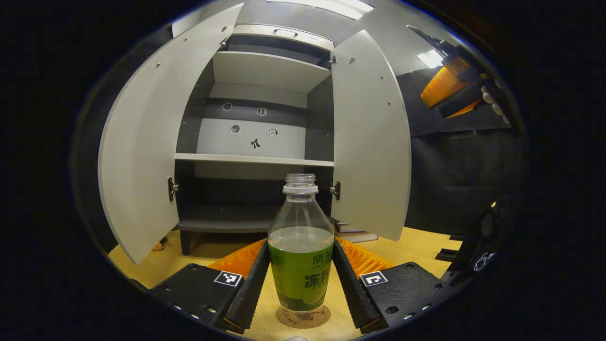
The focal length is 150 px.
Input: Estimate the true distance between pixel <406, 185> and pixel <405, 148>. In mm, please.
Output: Close to 80 mm.
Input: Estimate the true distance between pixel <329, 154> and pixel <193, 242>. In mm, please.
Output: Close to 595 mm.
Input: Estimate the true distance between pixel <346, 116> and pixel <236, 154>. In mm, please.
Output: Close to 439 mm.
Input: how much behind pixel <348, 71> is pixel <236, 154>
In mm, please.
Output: Roughly 188 mm farther from the camera.
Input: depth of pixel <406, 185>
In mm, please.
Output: About 236 mm from the camera.
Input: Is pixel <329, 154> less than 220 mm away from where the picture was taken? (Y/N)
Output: N
